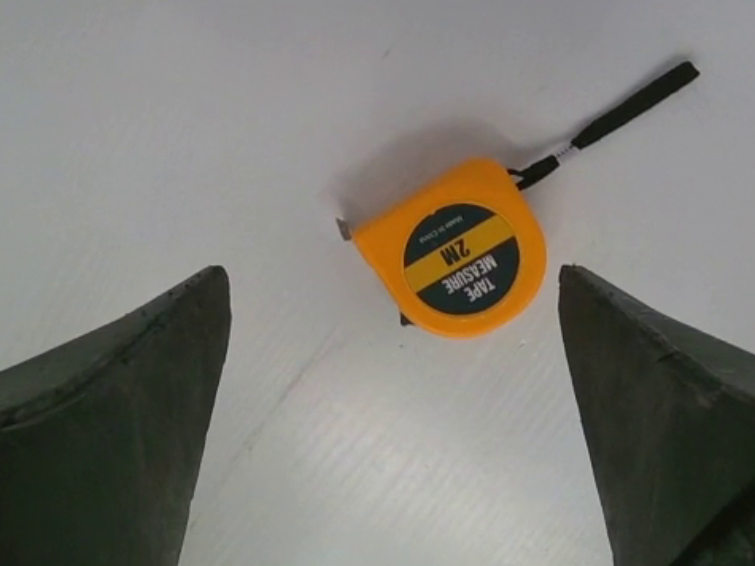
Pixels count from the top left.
Are the gripper and the tape measure at <455, 253> aligned to within 30 mm? -> no
What is the projected distance from the fingertips to the tape measure at <455, 253> along the approach direction? -> 46 mm
